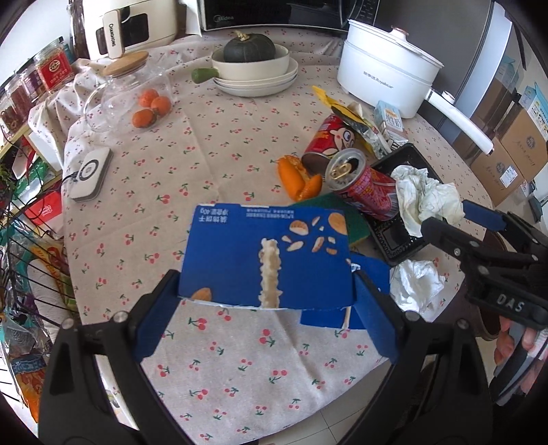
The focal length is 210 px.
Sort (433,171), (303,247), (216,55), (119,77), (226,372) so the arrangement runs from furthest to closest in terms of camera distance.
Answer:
(216,55), (119,77), (433,171), (226,372), (303,247)

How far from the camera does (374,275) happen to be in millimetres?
176

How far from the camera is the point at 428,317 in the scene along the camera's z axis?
0.171m

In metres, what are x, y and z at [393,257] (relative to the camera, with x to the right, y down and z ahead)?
(0.139, 0.046, 0.195)

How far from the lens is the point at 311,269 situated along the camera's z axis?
0.102 m

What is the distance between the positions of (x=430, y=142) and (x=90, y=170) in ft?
2.125

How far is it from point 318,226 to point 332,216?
12 millimetres

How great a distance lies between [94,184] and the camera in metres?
0.225

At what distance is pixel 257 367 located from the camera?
156mm

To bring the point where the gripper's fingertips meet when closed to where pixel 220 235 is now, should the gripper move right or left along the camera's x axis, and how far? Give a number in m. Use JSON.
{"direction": "left", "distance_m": 0.024}

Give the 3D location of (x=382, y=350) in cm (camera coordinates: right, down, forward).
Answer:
(4.9, 5.7, 6.5)

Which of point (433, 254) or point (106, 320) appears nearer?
point (106, 320)

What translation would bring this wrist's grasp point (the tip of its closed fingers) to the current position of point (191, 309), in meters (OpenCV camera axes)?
(-0.071, 0.056, 0.049)

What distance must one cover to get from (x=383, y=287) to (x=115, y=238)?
0.298 meters

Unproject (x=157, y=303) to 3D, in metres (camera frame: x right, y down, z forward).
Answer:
(-0.048, 0.039, 0.079)

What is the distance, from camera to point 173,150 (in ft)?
0.904

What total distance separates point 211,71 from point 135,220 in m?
0.284

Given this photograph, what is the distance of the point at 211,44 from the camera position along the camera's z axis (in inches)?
13.13

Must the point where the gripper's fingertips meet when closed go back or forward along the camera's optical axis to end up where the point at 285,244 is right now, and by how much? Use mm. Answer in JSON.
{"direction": "back", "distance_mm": 22}

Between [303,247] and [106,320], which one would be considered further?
[106,320]

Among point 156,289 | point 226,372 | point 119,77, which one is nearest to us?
point 156,289

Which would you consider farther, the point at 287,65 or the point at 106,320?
the point at 287,65

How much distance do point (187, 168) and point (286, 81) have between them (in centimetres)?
23.8

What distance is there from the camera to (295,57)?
0.428 metres

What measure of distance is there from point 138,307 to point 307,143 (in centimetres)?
29.1

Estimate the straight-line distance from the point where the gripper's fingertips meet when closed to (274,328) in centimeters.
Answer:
8.4

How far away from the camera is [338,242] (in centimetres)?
11.0
